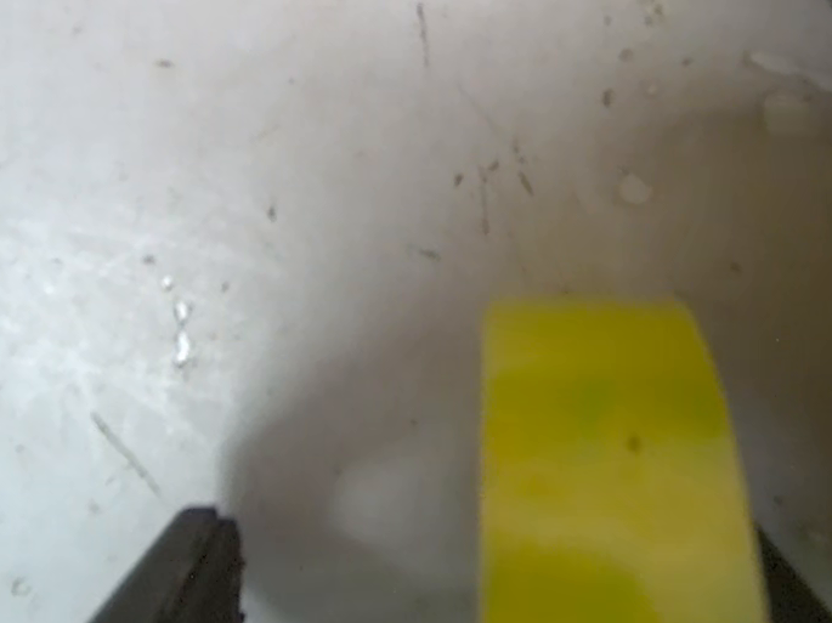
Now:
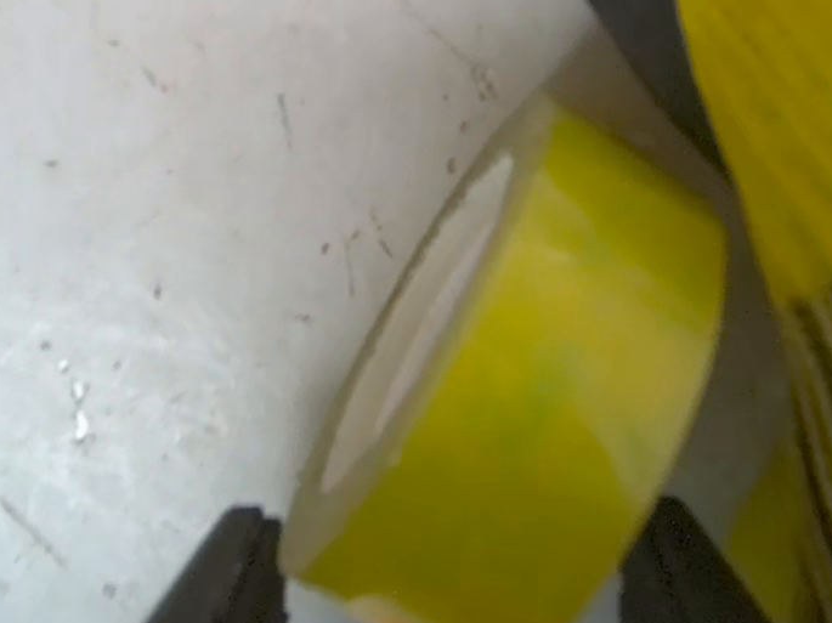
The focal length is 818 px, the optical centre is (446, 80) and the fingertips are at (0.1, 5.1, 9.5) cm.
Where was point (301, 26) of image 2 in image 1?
out of view
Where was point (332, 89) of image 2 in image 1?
[479, 1]
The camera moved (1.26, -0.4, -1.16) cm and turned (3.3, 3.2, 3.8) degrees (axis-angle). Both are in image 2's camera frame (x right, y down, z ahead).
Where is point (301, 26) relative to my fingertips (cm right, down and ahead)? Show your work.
Match in image 1: out of view, so can't triangulate
Depth by eye: about 10.4 cm
Right of the camera = (x - centre x) * depth / focal length = (301 - 446) * 10.4 / 818 = -1.8 cm
Down from the camera = (y - centre y) * depth / focal length = (26 - 80) * 10.4 / 818 = -0.7 cm
Offset = (right, down, depth) - fingertips = (-1.8, -0.7, 10.4) - (0.1, 5.1, 9.5) = (-1.9, -5.8, 0.9) cm
Would closing now pinch that exact spot? no
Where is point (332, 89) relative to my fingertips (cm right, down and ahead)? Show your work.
Match in image 1: (479, 1)
Lens distortion: small
With the camera's turn undone = (479, 1) rotated by (-3.3, -3.2, -3.8) degrees = (430, 48)
Shift in x = 430 - 332 = 98 px
Pixels from centre = 430 - 446 = -16 px
Depth = (focal length * move right - pixels from centre * move ahead) / shift = (818 * 1.26 - (-16) * (-1.16)) / 98 = (1030.68 - 18.56) / 98 = 1012.12 / 98 = 10.3 cm
Right of the camera = (x - centre x) * depth / focal length = (332 - 446) * 10.3 / 818 = -1.4 cm
Down from the camera = (y - centre y) * depth / focal length = (89 - 80) * 10.3 / 818 = 0.1 cm
Offset = (right, down, depth) - fingertips = (-1.4, 0.1, 10.3) - (0.1, 5.1, 9.5) = (-1.5, -5.0, 0.8) cm
Would closing now pinch that exact spot? no
